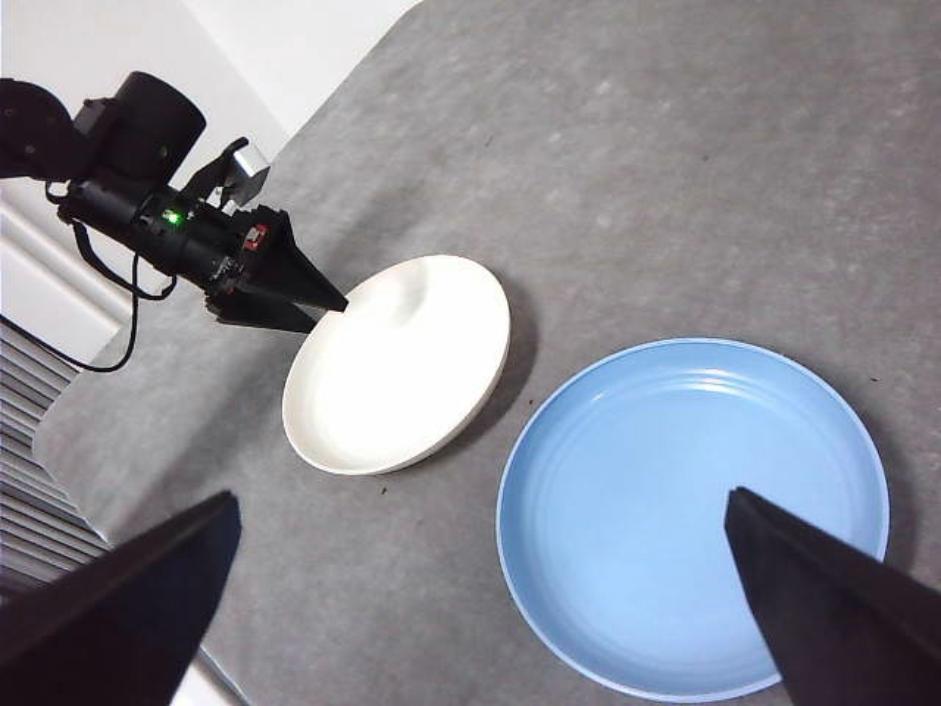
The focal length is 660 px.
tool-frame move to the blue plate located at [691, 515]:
11 centimetres right, 14 centimetres down and 20 centimetres forward
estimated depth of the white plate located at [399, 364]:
53 centimetres
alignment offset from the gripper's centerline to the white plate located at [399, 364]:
7 centimetres left and 13 centimetres down
